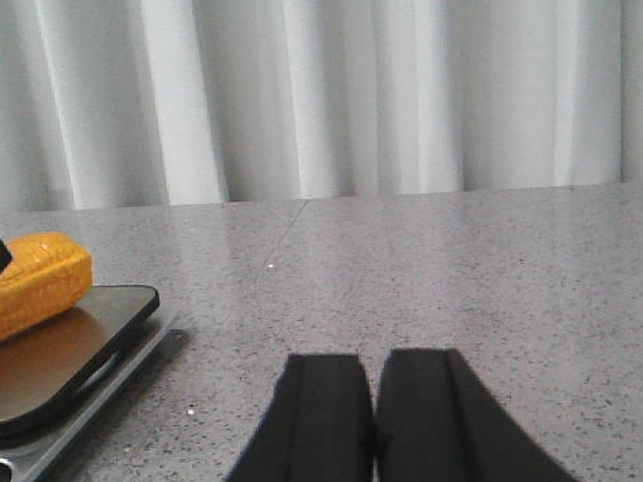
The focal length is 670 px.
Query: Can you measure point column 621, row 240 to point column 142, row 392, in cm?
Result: 37.6 centimetres
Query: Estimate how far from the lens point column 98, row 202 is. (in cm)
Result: 77.5 centimetres
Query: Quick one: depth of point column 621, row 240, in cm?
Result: 52.3 centimetres
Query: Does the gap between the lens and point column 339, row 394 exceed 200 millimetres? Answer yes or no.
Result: no
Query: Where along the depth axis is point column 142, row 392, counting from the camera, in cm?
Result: 37.0 centimetres
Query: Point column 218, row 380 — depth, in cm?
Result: 37.4 centimetres
